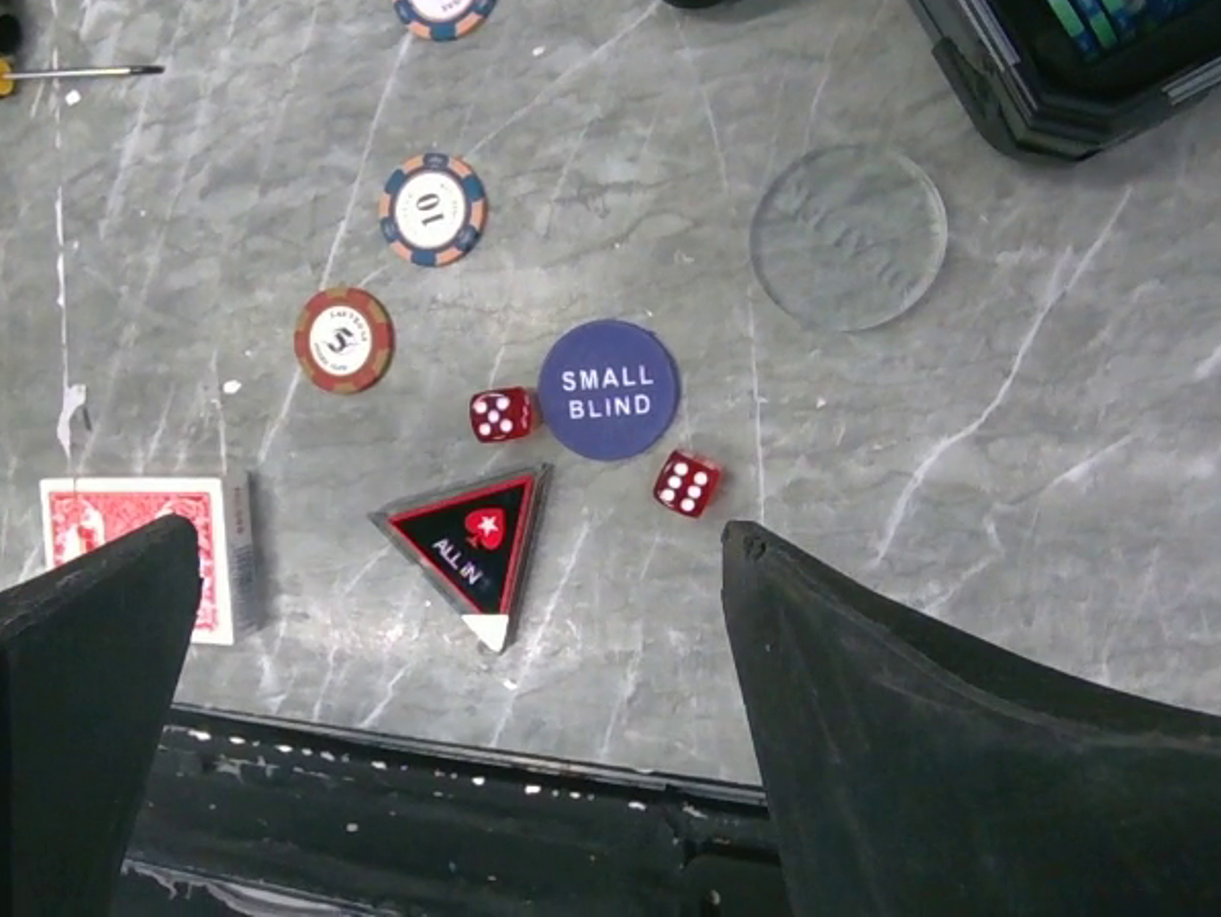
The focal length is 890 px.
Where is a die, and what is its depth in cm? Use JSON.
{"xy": [687, 483], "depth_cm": 28.4}
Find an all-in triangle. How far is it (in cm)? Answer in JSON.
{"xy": [458, 529], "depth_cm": 32.0}
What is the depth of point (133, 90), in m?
0.359
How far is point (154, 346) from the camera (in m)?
0.364
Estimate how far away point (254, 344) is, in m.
0.349
